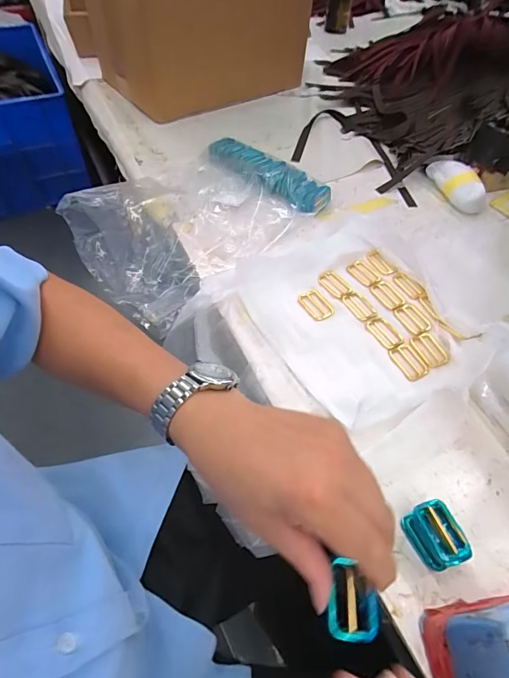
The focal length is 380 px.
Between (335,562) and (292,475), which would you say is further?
(335,562)

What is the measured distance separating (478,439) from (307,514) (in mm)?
262

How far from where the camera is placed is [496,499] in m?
0.36

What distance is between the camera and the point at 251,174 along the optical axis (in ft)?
1.94

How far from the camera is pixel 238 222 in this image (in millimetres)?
566

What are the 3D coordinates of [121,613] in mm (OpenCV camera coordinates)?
(-91, 189, 264)

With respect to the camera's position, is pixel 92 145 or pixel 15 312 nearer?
pixel 15 312

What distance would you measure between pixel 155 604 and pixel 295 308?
338mm

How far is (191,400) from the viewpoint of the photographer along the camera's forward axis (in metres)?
0.28

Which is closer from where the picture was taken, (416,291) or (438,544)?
(438,544)

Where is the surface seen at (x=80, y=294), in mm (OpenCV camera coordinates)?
(-165, -43, 365)

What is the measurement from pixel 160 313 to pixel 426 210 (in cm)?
45.8

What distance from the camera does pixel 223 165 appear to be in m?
0.61

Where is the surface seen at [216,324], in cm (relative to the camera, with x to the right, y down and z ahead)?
(-4.6, -1.8, 46.9)

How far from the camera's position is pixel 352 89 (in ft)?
2.79

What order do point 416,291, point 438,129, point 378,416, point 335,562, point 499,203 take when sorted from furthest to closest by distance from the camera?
point 438,129
point 499,203
point 416,291
point 378,416
point 335,562

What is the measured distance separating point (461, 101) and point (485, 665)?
33.80 inches

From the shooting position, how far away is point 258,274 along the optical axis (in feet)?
1.62

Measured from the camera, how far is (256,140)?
2.439 feet

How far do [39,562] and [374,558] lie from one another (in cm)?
19.8

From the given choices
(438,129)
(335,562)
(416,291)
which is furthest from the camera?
(438,129)

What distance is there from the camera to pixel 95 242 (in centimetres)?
50.6

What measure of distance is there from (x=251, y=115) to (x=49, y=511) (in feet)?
2.63
